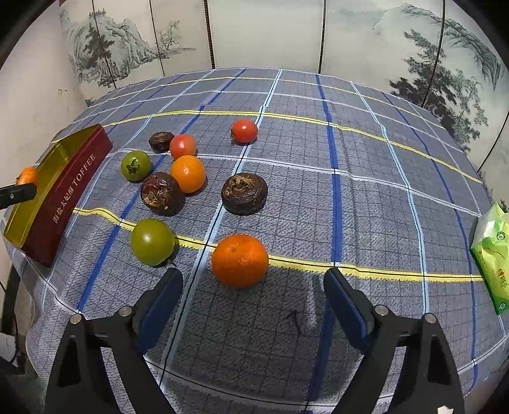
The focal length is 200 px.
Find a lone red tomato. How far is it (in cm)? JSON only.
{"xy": [244, 131], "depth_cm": 21.0}
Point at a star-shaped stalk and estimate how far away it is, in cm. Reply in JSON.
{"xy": [134, 167], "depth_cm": 18.1}
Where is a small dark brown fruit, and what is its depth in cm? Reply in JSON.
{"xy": [161, 141], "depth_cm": 21.5}
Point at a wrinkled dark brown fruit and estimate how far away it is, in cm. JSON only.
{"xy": [162, 193], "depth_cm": 15.2}
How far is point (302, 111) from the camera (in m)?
0.277
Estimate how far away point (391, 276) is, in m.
0.130
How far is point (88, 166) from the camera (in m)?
0.210
